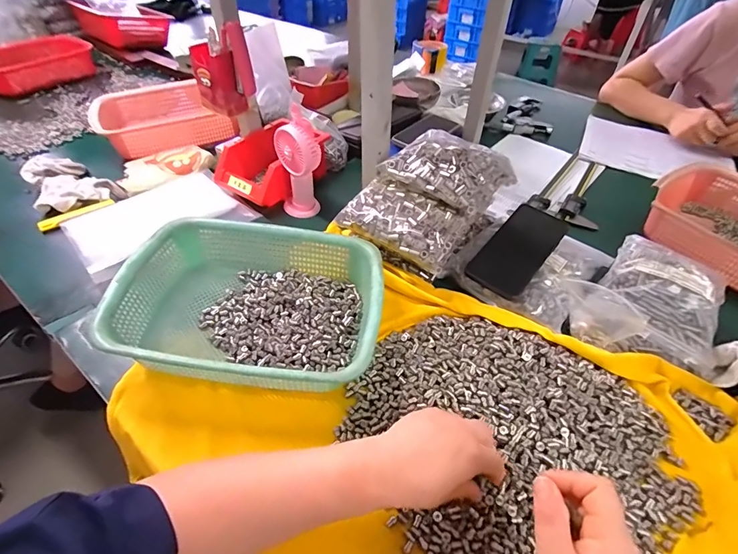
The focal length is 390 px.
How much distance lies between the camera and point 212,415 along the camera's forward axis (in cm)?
42.3

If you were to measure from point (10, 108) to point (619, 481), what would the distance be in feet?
5.031

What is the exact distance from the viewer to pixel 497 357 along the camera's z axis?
459 millimetres

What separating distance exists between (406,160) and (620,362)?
14.31 inches

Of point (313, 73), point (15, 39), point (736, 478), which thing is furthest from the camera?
point (15, 39)

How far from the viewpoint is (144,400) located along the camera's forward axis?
42.6 centimetres

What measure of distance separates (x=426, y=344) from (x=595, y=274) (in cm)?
28.9

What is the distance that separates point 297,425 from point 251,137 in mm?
523

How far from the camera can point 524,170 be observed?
0.784 metres

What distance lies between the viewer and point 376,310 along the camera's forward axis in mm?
438

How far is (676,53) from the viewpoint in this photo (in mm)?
886

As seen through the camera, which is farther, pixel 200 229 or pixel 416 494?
pixel 200 229

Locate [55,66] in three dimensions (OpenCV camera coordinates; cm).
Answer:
(-87.3, -58.5, 109.3)

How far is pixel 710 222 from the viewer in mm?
682

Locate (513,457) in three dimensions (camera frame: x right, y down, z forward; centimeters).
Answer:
(14.2, 17.8, 38.8)

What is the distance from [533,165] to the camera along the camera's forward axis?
79.5 centimetres

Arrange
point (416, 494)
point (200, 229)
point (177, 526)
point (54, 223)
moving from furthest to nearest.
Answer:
1. point (54, 223)
2. point (200, 229)
3. point (416, 494)
4. point (177, 526)

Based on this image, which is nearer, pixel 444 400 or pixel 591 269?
pixel 444 400

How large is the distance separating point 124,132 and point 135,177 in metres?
0.091

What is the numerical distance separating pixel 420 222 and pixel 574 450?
0.994 ft

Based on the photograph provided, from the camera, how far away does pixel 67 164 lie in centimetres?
74.5

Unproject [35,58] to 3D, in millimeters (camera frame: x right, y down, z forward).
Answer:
(-927, -606, 1090)

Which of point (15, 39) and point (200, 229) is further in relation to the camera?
point (15, 39)
